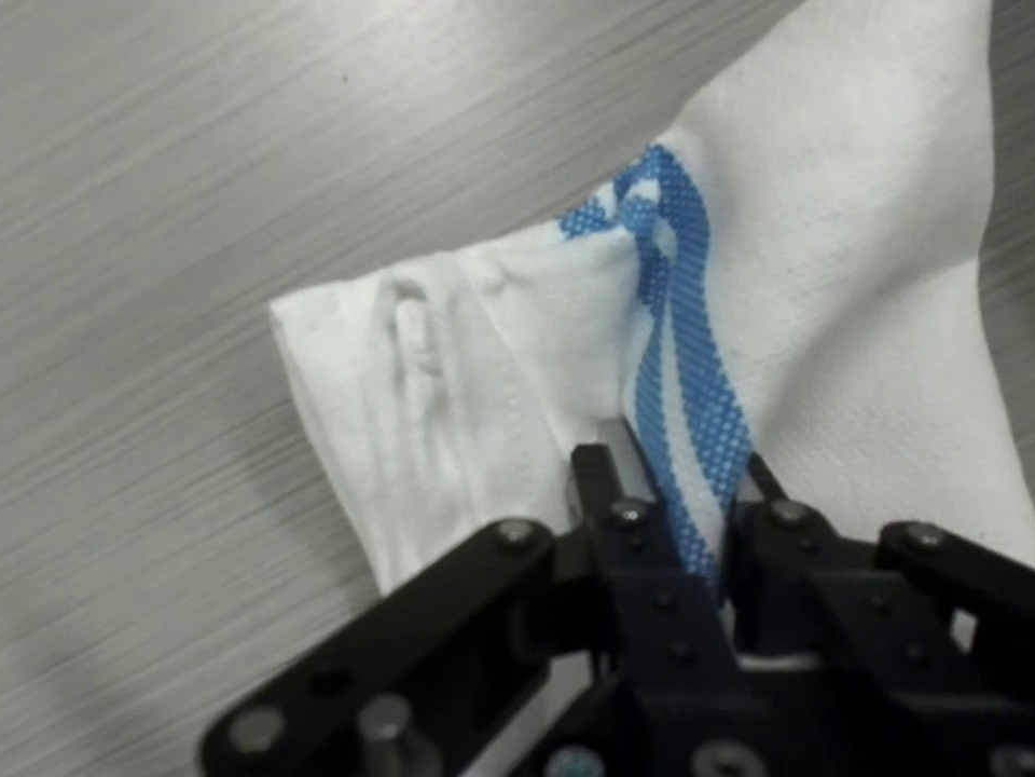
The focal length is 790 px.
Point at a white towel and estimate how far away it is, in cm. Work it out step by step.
Position in the image: (734, 305)
Endpoints: (282, 352), (976, 279)
Span in pixels = √((976 − 282)² + (352 − 279)²) = 698 px
True span ≈ 15.0 cm
Distance = focal length × true span / span in pixels = 790 × 15.0 / 698 = 17.0 cm
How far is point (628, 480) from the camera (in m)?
0.15
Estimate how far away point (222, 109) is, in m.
0.18
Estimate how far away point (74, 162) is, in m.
0.19
